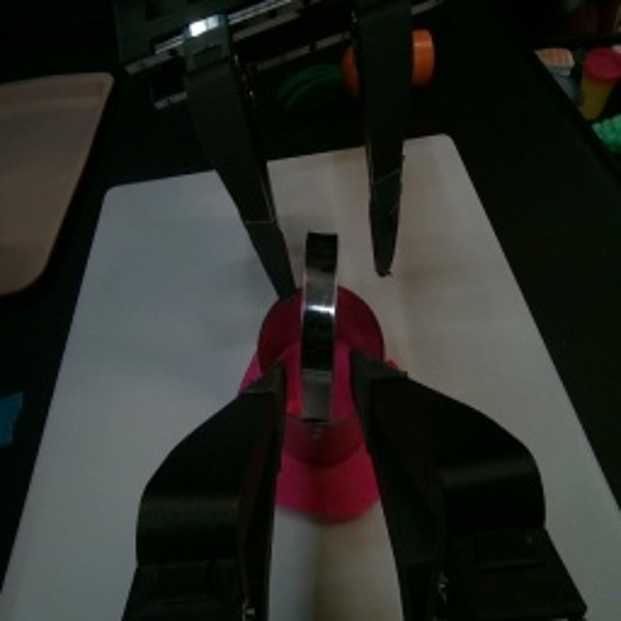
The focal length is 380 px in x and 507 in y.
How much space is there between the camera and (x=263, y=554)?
0.103 metres

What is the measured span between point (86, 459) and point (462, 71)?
372 millimetres

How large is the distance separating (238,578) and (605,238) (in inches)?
10.87

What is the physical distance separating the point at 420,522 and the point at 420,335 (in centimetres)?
11.9

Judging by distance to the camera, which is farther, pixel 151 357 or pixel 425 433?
pixel 151 357

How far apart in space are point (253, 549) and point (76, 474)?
134 millimetres

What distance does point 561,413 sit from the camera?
189 mm

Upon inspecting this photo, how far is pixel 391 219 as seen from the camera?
16.8 cm

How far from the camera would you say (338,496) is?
167 mm

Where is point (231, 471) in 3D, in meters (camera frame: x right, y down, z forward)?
(-0.016, 0.025, 0.077)

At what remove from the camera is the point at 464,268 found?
0.237 meters

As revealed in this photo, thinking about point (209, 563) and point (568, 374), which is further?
point (568, 374)

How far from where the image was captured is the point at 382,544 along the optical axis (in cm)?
16.5

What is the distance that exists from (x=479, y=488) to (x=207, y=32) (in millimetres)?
143

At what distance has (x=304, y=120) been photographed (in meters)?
0.324

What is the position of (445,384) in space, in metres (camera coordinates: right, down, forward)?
(0.071, 0.029, 0.200)

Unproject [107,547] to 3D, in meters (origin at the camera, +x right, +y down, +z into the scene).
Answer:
(-0.093, 0.081, 0.171)

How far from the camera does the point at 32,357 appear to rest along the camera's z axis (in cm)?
22.4

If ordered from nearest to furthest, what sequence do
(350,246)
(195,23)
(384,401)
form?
(384,401) → (195,23) → (350,246)

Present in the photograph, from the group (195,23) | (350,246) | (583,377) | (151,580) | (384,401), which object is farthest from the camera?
(350,246)

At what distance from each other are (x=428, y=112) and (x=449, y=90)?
34mm

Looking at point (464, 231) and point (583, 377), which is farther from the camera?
point (464, 231)

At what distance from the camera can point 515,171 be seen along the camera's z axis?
0.912 feet
